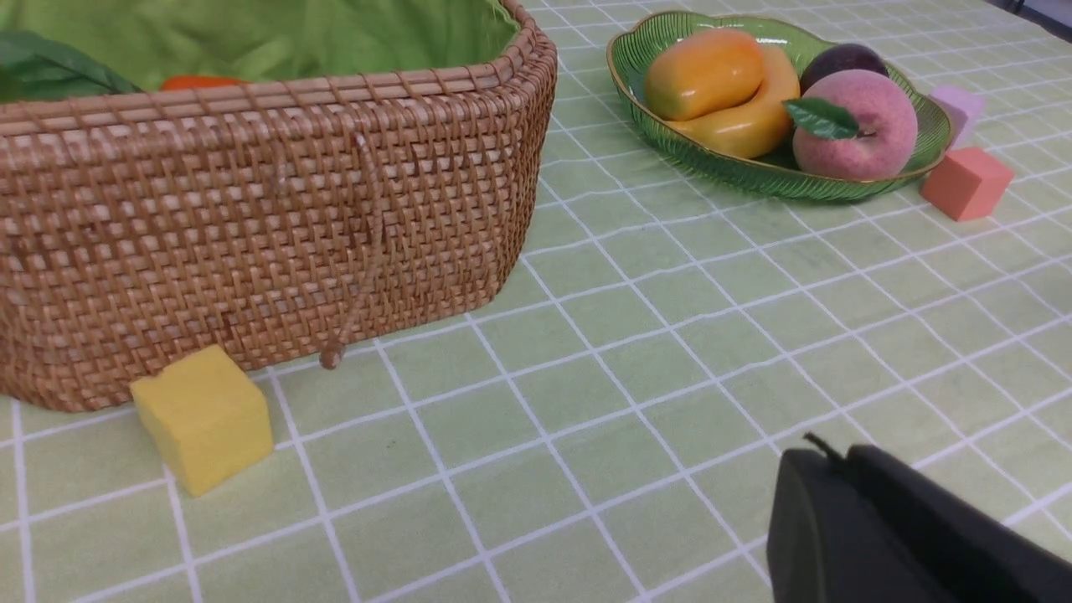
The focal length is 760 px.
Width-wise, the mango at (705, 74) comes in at 2.3 inches.
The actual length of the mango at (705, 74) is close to 3.3 inches.
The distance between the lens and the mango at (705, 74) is 20.4 inches.
